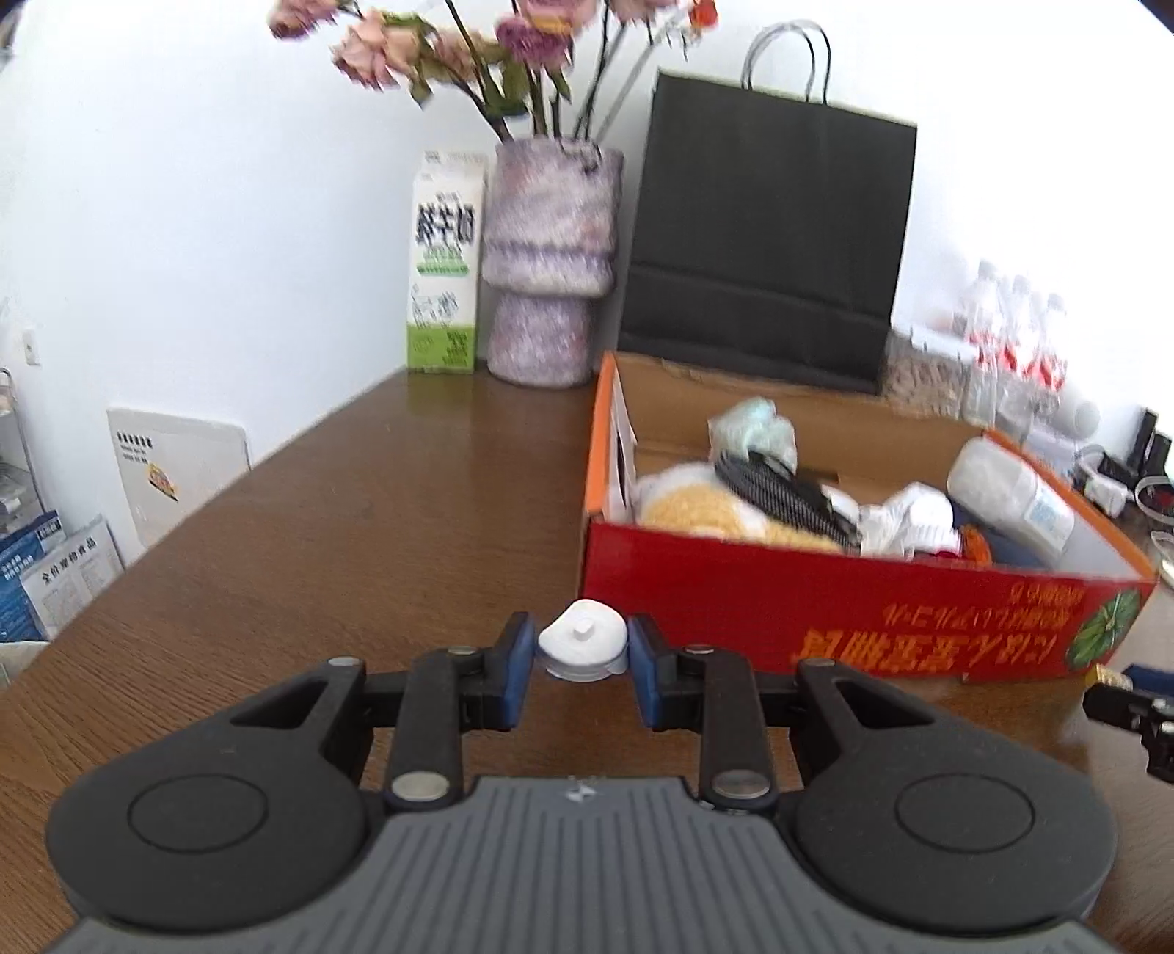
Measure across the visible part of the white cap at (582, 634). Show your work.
Physical span ≈ 2.1 cm
Edge pixels: (582, 599), (582, 682)
Span in pixels = 682 - 599 = 83 px
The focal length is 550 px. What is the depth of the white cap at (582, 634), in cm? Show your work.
Distance from the camera = focal length · physical span / span in pixels = 550 · 2.1 / 83 = 13.9 cm
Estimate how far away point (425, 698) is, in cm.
8.0
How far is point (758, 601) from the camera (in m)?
0.19
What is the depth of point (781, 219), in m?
0.43
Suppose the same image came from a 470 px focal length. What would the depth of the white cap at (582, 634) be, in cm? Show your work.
Distance from the camera = focal length · physical span / span in pixels = 470 · 2.1 / 83 = 11.9 cm
